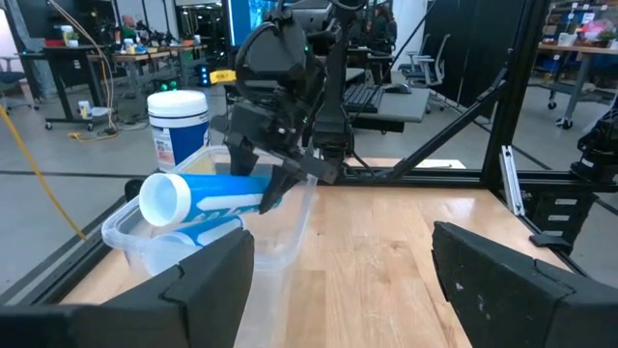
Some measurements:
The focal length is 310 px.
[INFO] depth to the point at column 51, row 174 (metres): 2.65
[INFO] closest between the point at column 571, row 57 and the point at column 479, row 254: point at column 479, row 254
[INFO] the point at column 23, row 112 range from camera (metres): 4.37
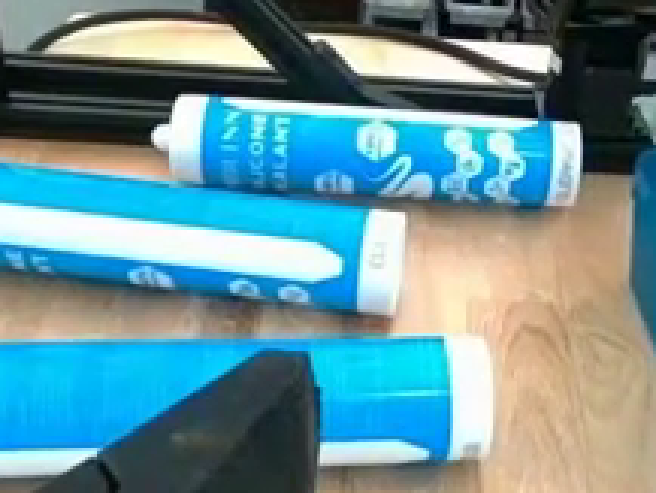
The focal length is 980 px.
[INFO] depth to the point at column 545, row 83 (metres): 0.61
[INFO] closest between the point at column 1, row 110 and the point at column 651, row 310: point at column 651, row 310
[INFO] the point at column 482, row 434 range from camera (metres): 0.36
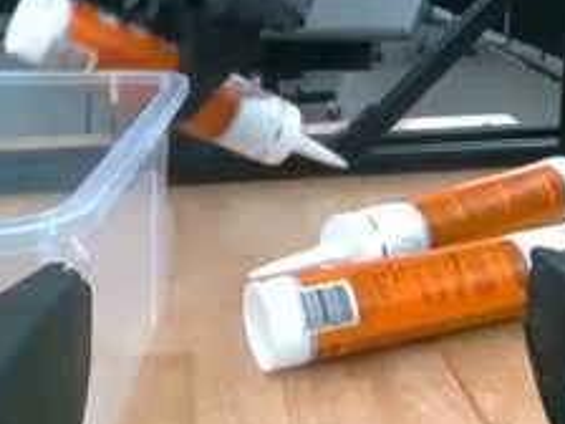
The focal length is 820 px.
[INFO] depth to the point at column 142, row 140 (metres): 0.37
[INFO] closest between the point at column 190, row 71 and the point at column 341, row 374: point at column 341, row 374
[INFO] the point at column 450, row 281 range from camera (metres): 0.48
